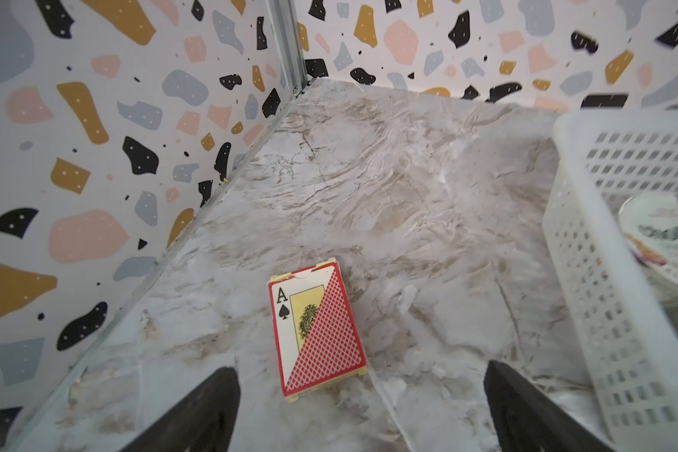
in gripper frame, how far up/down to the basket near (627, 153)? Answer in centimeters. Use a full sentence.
The gripper's vertical error to the basket near (627, 153), expressed in its own frame, is 4.3 cm up.
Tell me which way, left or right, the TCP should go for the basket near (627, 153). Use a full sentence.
Horizontally, the basket near (627, 153) is offset from the gripper to the right.
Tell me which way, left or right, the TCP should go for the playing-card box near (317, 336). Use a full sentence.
Horizontally, the playing-card box near (317, 336) is offset from the gripper to the left.
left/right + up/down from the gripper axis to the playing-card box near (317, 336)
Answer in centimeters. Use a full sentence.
To center the playing-card box near (317, 336) on the tool axis, the gripper moves 3.6 cm left and 7.4 cm down.
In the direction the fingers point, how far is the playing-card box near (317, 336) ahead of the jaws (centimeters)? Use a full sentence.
Depth-wise, along the approach, the playing-card box near (317, 336) lies in front of the fingers by 8.5 cm.
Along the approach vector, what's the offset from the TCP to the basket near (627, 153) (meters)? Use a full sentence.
Along where the gripper points, the separation between its tips and the basket near (627, 153) is 0.176 m.
